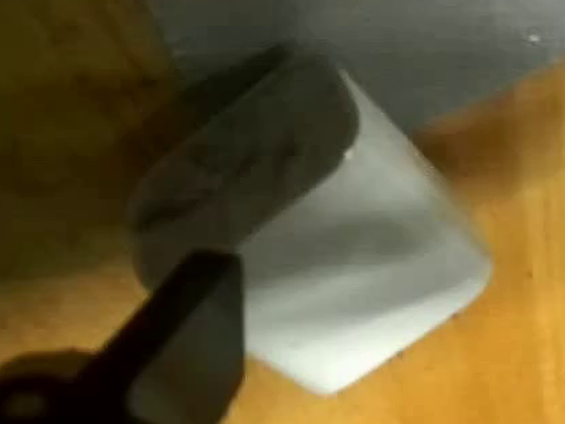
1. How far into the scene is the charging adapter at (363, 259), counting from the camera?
15.1 cm
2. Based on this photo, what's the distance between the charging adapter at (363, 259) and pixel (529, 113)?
5.4 cm
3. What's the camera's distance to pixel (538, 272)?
21.3 cm
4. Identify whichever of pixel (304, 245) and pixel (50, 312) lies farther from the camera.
pixel (50, 312)
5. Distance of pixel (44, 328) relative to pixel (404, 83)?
7.7 cm
